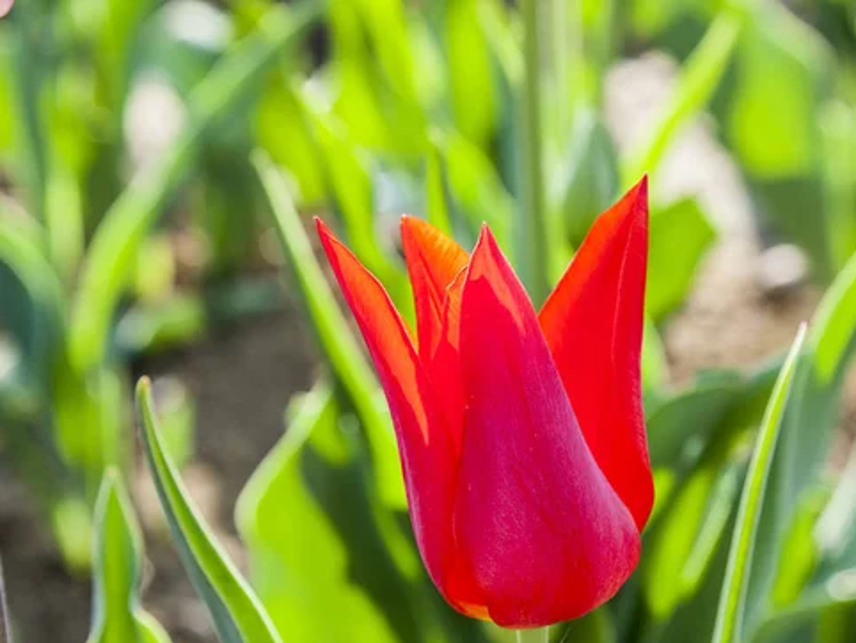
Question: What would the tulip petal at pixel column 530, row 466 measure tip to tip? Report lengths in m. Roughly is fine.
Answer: 0.06

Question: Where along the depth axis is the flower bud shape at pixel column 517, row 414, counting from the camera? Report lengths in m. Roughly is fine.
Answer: 0.31

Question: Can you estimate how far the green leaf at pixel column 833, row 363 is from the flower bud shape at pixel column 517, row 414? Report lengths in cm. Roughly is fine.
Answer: 13

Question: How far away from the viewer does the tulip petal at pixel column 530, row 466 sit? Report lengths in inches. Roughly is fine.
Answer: 13

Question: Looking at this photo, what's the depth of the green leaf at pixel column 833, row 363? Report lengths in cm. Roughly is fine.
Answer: 43

